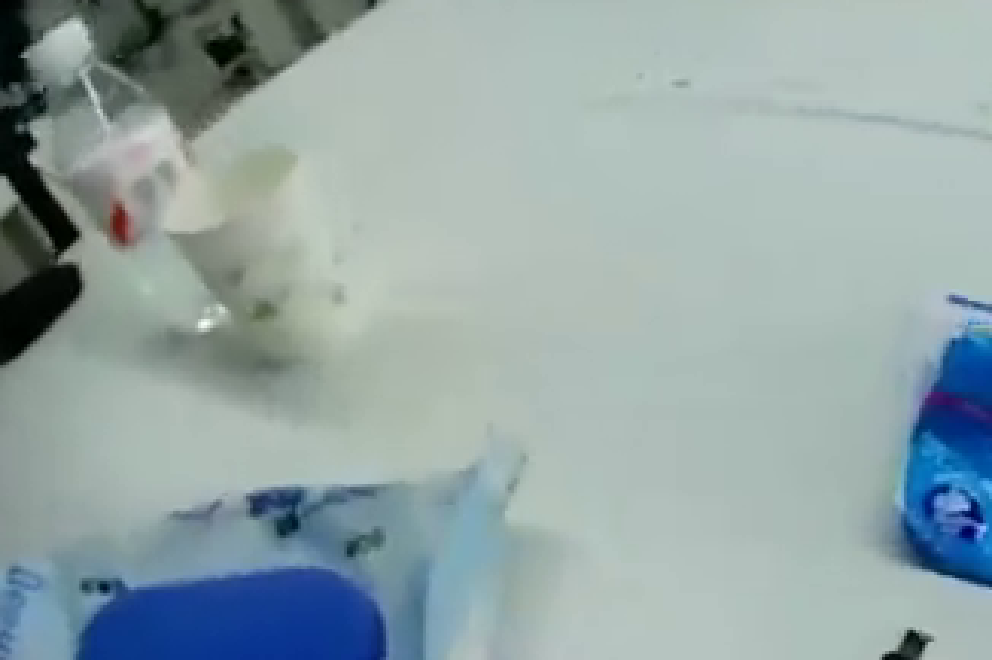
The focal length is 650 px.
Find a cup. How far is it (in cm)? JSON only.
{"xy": [251, 226], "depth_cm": 22.9}
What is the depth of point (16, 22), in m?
3.684
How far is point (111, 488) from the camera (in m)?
0.272
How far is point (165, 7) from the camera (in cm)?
386.0
